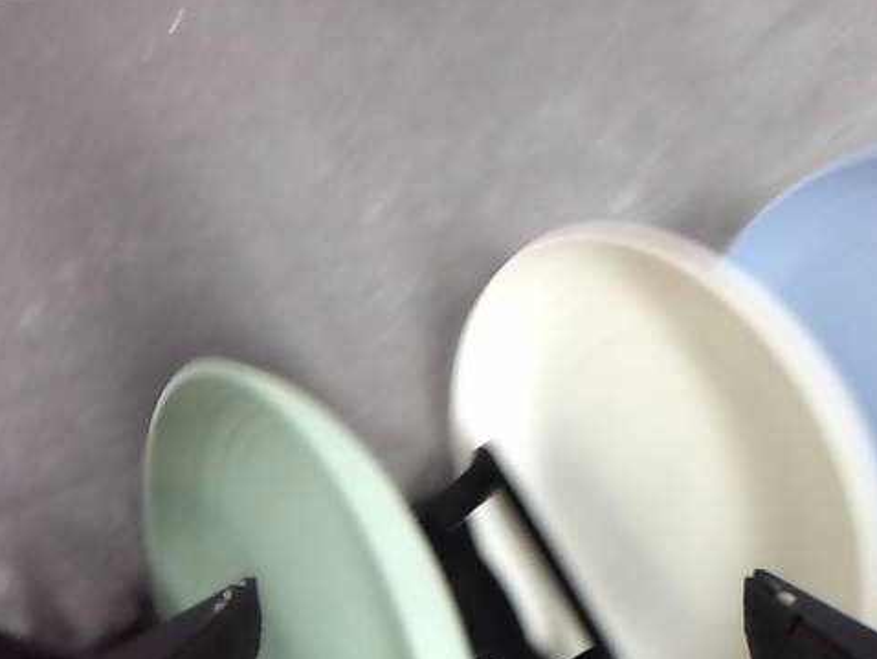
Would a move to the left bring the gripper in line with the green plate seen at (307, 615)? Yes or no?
Yes
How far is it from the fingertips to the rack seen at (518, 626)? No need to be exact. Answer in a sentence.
The rack seen at (518, 626) lies roughly 221 millimetres from the fingertips.
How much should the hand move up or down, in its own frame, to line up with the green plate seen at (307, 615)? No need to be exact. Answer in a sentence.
In the tool frame, the up-or-down offset from the tool line to the green plate seen at (307, 615) is 76 millimetres down.
